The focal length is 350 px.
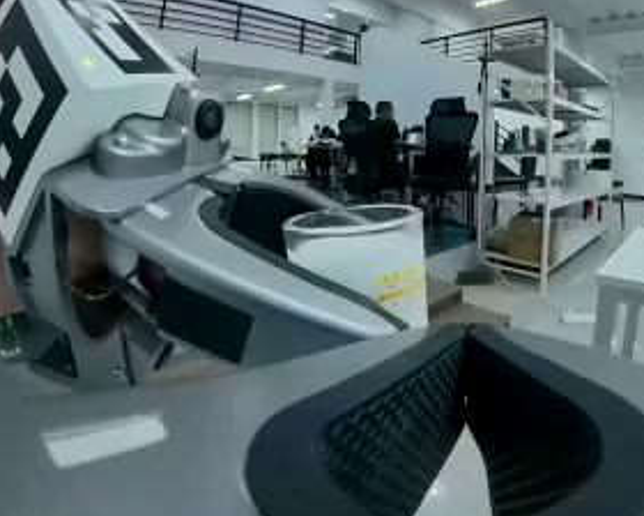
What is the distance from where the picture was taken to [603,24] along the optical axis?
2.287 m

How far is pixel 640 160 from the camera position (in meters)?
3.286

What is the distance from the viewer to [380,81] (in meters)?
6.274

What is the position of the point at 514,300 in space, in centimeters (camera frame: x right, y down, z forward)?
(104.5, 28.7, 179.6)

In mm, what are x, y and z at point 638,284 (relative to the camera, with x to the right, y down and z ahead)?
(552, 84, 466)

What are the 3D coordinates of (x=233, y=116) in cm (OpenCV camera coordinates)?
(-206.8, -293.3, 763.9)

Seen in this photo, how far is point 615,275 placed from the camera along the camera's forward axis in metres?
0.510

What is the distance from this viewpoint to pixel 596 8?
82.60 inches

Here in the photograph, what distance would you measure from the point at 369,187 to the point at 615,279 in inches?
87.46

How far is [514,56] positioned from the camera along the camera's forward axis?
1710 millimetres

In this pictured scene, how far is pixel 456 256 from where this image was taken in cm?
214.7

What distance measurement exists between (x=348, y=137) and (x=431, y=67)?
406.8cm

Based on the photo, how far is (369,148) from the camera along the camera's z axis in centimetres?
257.5

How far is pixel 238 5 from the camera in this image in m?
5.273
